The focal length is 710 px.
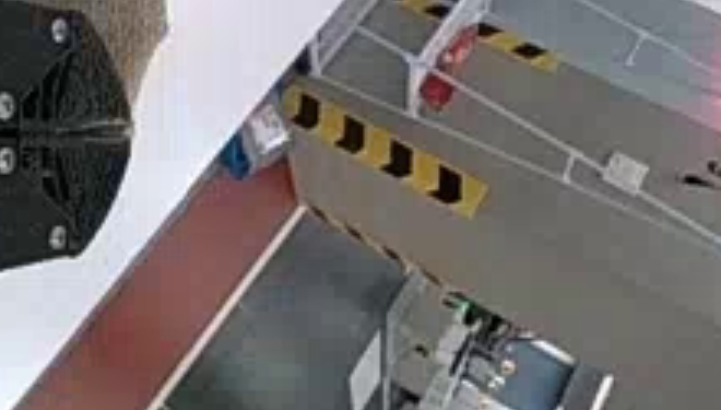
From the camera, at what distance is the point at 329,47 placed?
2.49 meters

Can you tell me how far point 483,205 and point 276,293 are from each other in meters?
1.62

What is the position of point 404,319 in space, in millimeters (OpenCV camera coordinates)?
(436, 1112, 7181)

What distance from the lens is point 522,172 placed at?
7.646 ft

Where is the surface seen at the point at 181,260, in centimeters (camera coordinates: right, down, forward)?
(-62.1, 18.8, 251.6)

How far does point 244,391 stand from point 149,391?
119.9 centimetres

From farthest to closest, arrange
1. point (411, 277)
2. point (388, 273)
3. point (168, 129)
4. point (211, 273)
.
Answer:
point (411, 277), point (388, 273), point (211, 273), point (168, 129)

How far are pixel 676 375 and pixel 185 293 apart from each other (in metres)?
1.76

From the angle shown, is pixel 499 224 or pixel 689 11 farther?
pixel 689 11

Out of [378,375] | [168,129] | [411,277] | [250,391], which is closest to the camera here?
[168,129]

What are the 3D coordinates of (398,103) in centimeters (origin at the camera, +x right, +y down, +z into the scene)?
(12.9, -35.3, 243.4)

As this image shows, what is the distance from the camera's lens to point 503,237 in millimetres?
2367

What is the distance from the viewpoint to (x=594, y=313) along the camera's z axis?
2.45 metres

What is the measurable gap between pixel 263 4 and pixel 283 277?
3117 mm

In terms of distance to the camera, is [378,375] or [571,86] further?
[378,375]

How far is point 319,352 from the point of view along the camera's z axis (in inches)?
204.23

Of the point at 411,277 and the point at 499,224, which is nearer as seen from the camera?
the point at 499,224

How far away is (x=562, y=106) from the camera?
245.9 cm

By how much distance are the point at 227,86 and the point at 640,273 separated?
1886mm

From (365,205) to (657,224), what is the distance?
1.09 meters

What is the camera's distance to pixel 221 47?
1.740 ft

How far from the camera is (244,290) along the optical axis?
323.7 cm

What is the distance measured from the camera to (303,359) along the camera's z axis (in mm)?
4888
